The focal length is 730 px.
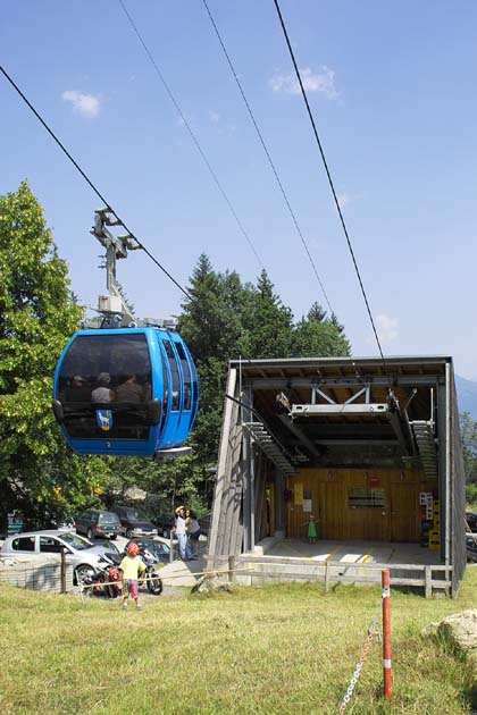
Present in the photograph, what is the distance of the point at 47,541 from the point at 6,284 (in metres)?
9.20

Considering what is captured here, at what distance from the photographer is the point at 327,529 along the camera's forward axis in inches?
1097

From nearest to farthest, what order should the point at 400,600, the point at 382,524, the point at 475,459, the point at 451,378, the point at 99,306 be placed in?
1. the point at 99,306
2. the point at 400,600
3. the point at 451,378
4. the point at 382,524
5. the point at 475,459

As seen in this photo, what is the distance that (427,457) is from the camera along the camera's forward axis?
22.6m

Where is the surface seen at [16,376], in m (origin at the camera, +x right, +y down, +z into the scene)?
(-7.39, 0.62, 24.36)

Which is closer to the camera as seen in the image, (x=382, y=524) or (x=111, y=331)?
(x=111, y=331)

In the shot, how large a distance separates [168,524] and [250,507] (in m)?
17.3

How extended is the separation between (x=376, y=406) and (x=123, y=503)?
33036 mm

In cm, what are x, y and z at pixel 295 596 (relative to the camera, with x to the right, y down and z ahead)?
(141, 589, 1803)

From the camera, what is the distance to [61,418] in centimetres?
936

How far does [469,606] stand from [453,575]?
195 centimetres

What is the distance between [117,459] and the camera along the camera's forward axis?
44.8m

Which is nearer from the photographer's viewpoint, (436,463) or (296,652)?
(296,652)

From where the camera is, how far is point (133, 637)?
9.28 meters

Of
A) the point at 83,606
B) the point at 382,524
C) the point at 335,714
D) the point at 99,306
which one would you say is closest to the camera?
the point at 335,714

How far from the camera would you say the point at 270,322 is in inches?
2095

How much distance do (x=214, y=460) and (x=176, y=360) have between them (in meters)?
36.5

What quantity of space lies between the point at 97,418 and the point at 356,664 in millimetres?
4225

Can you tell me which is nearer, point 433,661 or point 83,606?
point 433,661

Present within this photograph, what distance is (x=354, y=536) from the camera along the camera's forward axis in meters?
27.6

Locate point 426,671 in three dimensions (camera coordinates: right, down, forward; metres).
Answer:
(1.80, 3.01, 7.02)

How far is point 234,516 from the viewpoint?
21594 mm

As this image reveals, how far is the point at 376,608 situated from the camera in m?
14.8
